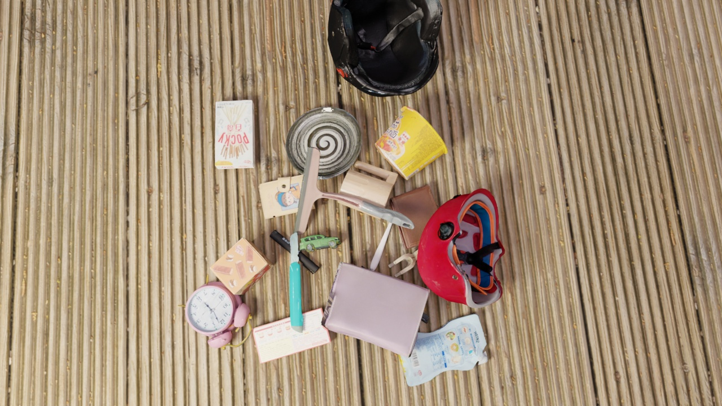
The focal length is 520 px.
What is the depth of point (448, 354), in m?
1.085
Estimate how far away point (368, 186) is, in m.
1.108
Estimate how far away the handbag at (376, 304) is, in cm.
107.9
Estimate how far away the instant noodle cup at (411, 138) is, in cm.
113.9
